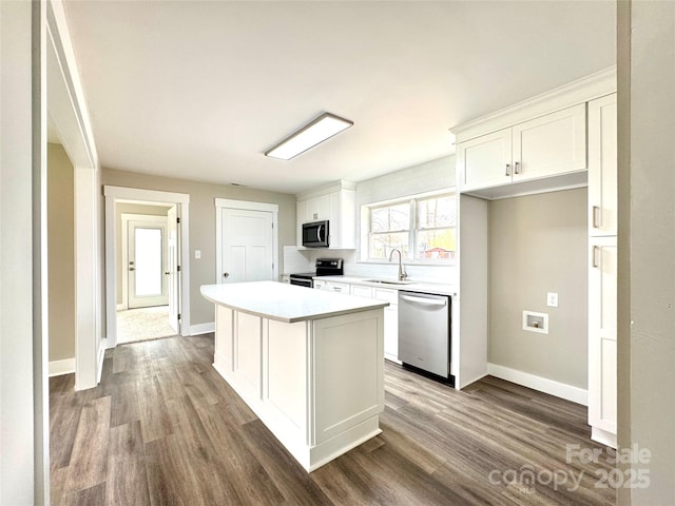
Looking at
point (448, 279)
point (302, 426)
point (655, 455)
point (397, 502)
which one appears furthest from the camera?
point (448, 279)

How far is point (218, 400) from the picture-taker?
247 centimetres

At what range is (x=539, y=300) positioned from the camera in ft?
8.64

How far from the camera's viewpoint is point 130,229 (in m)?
6.38

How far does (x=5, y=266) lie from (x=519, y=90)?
2.61 metres

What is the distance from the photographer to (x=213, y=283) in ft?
15.0

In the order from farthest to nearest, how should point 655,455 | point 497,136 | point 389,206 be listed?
1. point 389,206
2. point 497,136
3. point 655,455

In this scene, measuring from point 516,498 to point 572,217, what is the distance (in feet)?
6.85

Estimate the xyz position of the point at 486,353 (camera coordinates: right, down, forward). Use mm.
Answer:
(1513, 1021, 2967)

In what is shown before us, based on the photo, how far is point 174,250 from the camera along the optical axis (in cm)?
462

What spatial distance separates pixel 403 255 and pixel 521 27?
2807 millimetres

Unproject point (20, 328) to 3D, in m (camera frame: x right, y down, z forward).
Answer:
(-0.74, 0.18, 0.68)

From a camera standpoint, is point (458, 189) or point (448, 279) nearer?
point (458, 189)

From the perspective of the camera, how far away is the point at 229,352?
281cm

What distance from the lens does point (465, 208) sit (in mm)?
2725

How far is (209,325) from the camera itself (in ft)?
14.9

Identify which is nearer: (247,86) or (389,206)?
(247,86)

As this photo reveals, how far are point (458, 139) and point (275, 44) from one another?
1.78 metres

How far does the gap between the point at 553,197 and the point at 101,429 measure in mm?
3959

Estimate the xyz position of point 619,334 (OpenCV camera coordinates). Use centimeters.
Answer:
(41, 12, 43)

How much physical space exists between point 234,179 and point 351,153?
206 centimetres

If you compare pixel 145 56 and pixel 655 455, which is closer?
pixel 655 455

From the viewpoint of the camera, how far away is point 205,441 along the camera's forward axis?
6.35 ft
